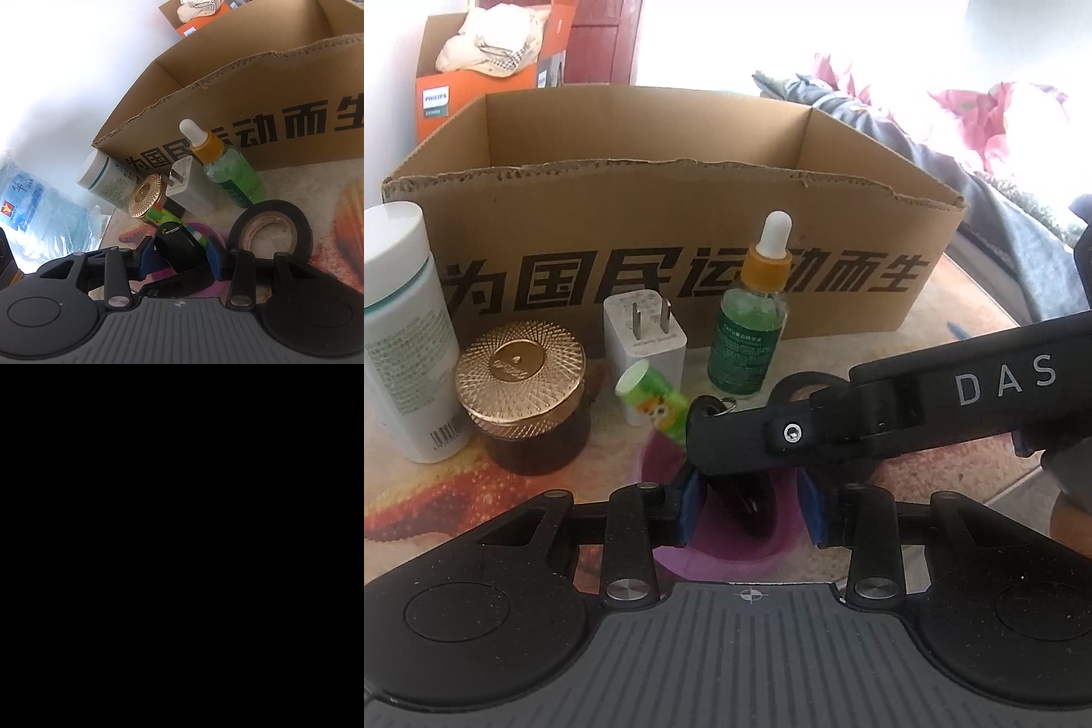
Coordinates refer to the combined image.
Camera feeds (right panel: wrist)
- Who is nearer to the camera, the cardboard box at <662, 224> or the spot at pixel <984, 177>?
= cardboard box at <662, 224>
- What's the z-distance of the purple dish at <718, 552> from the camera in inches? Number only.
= 5.9
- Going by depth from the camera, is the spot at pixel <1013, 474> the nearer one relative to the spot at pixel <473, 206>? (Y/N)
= N
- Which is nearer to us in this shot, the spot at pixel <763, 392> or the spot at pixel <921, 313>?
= spot at pixel <763, 392>
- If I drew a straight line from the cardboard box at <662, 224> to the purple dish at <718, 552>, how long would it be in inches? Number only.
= 5.4
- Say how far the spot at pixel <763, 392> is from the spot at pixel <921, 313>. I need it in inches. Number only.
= 6.9
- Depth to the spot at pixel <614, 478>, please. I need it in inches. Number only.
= 7.0
